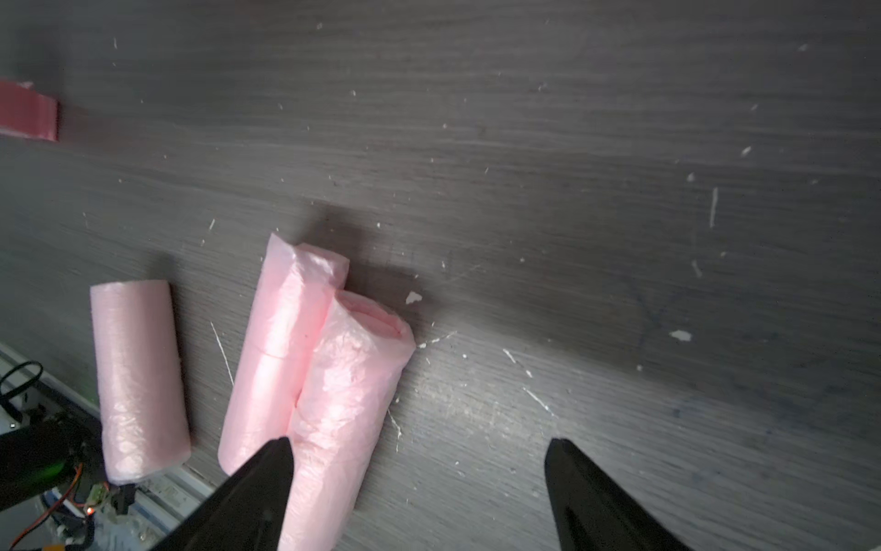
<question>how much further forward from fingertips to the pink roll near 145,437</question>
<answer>Estimated 9.8 cm.</answer>
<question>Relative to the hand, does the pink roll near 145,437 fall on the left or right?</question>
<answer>Hmm, left.</answer>
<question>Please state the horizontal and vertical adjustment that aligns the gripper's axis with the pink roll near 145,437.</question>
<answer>It's 21.8 cm left and 12.2 cm down.</answer>
